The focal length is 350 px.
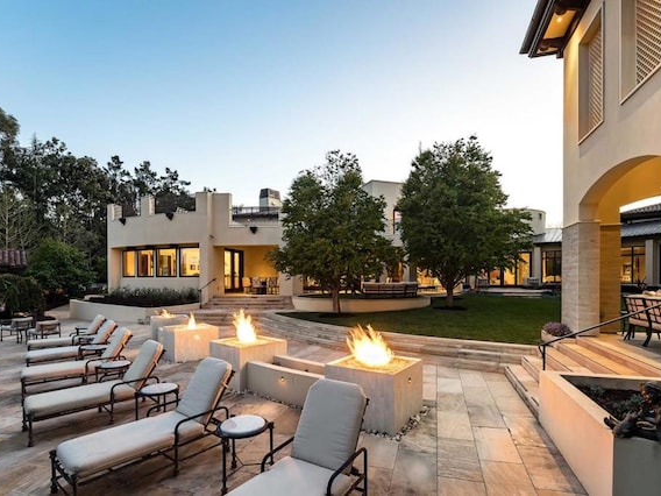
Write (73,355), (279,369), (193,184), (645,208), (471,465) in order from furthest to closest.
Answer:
(193,184) > (645,208) > (73,355) > (279,369) > (471,465)

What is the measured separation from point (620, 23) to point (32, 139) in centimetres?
4245

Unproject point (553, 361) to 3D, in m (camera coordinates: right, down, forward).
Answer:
(4.59, 2.33, 7.04)

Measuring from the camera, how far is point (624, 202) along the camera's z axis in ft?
28.1

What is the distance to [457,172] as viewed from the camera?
591 inches

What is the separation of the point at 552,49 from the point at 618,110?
435 cm

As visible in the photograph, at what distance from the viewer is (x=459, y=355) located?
27.6 feet

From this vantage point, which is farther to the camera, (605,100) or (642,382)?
(605,100)

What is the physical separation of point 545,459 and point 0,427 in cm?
740

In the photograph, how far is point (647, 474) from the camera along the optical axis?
2.72 meters

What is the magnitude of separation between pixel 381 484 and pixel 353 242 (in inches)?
398

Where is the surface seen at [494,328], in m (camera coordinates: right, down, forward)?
(5.03, 2.48, 10.55)

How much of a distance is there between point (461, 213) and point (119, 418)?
13.0 m

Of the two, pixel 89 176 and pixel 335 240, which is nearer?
pixel 335 240

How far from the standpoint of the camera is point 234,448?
12.9 feet

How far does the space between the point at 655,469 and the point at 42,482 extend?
18.9 ft

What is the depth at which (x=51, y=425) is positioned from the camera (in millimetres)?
5181

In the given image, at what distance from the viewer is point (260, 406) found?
19.3ft

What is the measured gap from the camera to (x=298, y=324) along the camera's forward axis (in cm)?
1291

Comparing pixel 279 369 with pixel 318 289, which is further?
pixel 318 289

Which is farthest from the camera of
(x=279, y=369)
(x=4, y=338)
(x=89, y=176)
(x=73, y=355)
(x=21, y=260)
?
(x=89, y=176)

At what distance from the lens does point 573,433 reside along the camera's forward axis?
3.74m

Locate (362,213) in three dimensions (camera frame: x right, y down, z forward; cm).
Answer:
(129, -139, 1390)
